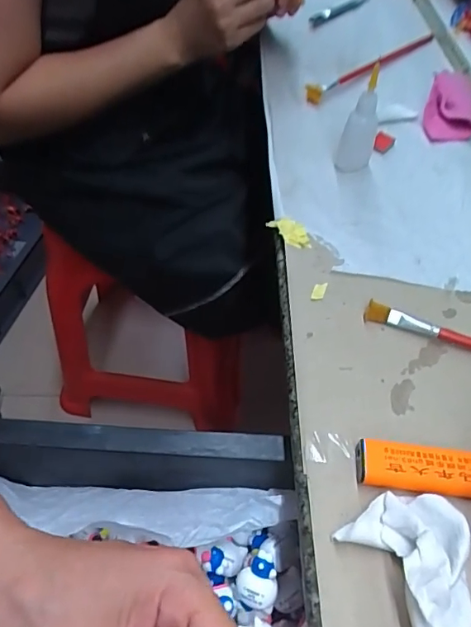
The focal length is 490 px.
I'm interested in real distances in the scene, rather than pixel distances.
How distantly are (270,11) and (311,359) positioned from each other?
42.4 cm

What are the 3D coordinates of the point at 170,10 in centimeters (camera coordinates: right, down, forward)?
(-6.9, -32.3, 52.0)

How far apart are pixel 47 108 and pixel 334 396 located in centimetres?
43.7

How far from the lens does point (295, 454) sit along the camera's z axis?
0.919 feet

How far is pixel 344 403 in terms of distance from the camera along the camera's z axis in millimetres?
293

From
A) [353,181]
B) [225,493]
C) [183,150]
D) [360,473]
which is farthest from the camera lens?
[183,150]

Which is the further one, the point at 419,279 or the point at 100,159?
the point at 100,159

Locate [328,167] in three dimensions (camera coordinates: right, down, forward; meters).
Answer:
(0.084, -0.133, 0.444)

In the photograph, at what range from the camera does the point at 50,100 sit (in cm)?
51.8

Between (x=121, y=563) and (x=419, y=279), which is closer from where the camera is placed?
(x=121, y=563)

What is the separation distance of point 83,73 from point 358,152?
0.988 feet

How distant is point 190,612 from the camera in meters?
0.179

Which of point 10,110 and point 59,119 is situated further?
point 59,119

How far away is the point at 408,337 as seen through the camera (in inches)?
12.88

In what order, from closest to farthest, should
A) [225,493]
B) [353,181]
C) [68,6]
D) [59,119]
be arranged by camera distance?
[225,493] → [353,181] → [68,6] → [59,119]

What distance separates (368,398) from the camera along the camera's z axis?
296 mm

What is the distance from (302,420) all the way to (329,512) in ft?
0.176

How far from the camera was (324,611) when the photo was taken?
226 mm

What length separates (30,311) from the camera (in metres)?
1.101

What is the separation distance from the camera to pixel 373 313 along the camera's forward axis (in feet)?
1.085

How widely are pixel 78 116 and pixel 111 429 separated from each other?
0.398 m

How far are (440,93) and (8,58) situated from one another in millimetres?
425

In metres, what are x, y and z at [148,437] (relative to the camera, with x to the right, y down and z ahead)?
(-0.054, 0.077, 0.304)
